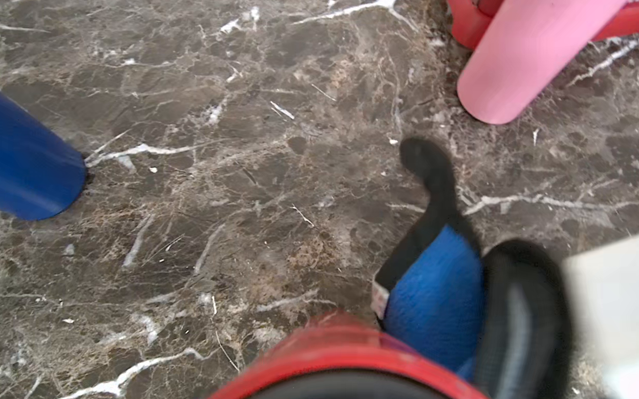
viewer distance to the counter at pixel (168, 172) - 0.30 m
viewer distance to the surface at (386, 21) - 0.35 m
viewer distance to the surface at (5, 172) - 0.23 m
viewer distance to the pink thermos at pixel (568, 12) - 0.21 m
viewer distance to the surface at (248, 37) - 0.34 m
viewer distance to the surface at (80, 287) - 0.27 m
